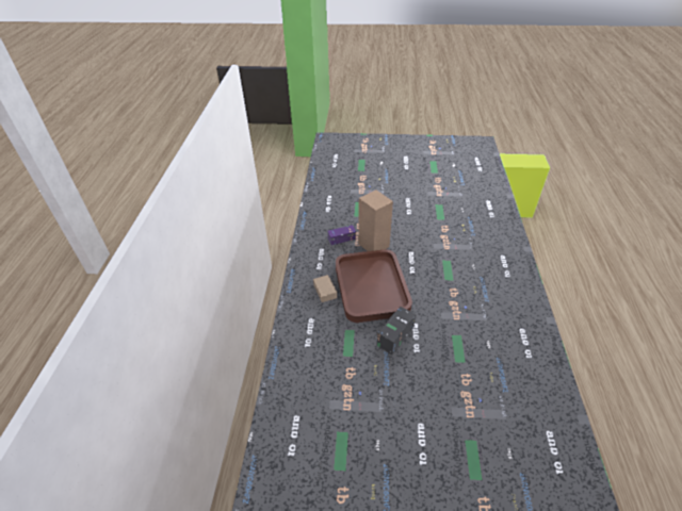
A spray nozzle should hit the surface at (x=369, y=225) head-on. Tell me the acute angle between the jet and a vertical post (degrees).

90

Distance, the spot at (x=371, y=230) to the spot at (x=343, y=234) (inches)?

4.2

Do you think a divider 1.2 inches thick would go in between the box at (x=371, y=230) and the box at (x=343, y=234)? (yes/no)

no

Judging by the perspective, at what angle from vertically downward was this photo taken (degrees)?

46

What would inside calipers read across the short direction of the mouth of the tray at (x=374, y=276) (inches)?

5.9

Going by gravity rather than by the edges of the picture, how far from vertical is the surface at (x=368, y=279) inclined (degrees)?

90

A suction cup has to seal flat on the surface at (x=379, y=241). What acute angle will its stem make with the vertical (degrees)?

90

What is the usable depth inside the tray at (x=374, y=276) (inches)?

0.7

